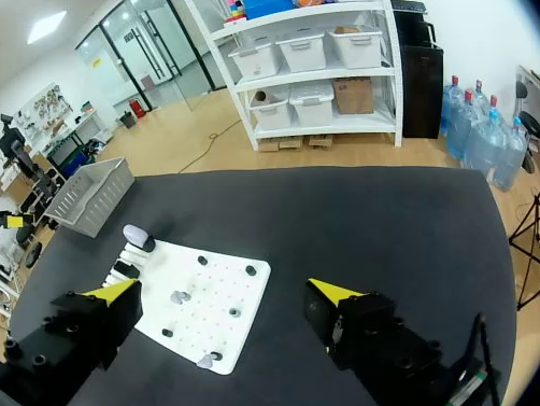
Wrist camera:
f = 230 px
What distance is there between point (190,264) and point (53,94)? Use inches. That's roughly 188.4 inches.
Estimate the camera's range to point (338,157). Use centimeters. Looks like 155.7 centimeters.
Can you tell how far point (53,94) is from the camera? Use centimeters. Roughly 236.0 centimeters.
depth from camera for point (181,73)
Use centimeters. Its depth is about 297.8 centimeters.
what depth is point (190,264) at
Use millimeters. Roughly 326 millimeters from the viewpoint.
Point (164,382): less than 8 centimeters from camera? No.
